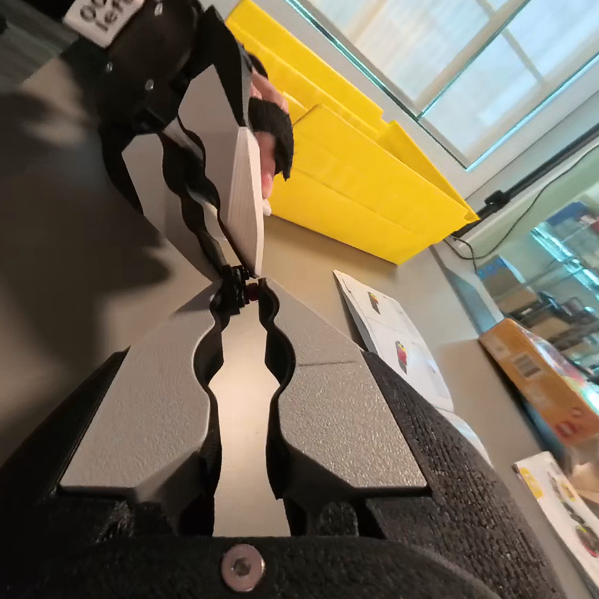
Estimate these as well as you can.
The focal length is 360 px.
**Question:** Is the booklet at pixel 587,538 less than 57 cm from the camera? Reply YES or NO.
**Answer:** YES.

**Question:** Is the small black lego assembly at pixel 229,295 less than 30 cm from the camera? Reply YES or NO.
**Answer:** YES.

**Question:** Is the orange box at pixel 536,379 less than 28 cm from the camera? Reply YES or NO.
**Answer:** NO.

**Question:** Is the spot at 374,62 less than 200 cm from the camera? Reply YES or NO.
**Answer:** NO.

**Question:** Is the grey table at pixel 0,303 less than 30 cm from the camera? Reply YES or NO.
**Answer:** YES.

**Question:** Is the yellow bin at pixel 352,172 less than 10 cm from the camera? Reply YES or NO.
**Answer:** NO.

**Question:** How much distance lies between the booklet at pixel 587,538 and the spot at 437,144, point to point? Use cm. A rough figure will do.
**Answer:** The distance of the booklet at pixel 587,538 from the spot at 437,144 is about 338 cm.

